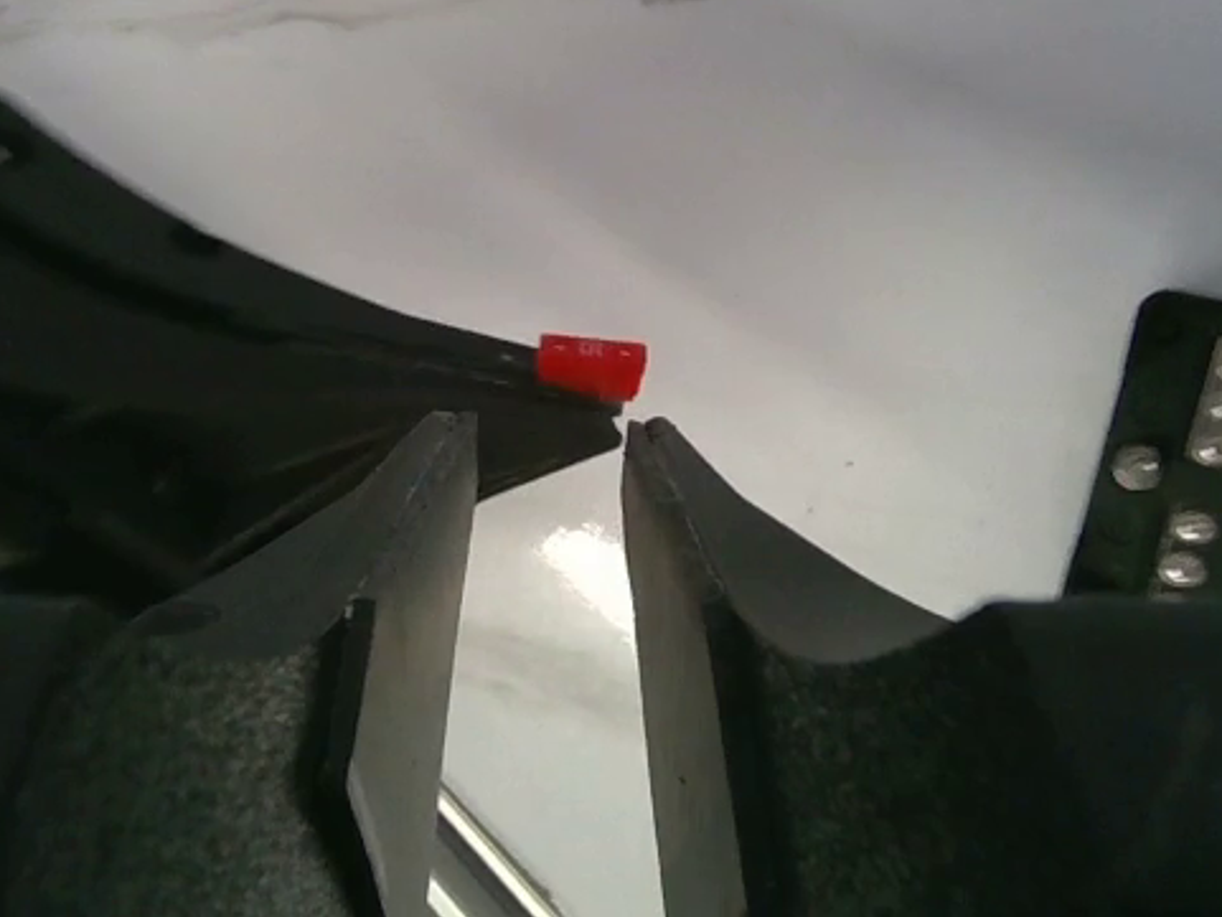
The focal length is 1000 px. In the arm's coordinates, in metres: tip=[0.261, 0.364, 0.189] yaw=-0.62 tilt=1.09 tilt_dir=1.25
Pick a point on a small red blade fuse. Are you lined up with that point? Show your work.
Small red blade fuse: at (572, 361)
Spot straight below the gripper: (837, 443)
Error right in the image ≈ -0.006 m
Error up in the image ≈ 0.013 m
Image right, in the arm's axes = (cos(yaw), sin(yaw)) = (cos(-0.62), sin(-0.62)) = (0.814, -0.581)
Image up, in the arm's axes = (-sin(yaw), cos(yaw)) = (0.581, 0.814)
Move = error right × image right + error up × image up = -0.006 × (0.814, -0.581) + 0.013 × (0.581, 0.814) = (0.003, 0.014) m
New position = tip + move = (0.261, 0.364) + (0.003, 0.014) = (0.264, 0.378) m
Length of the move = √(0.003² + 0.014²) = 0.014 m
Lined up (within 0.02 m)? 0.014 < 0.02, so yes
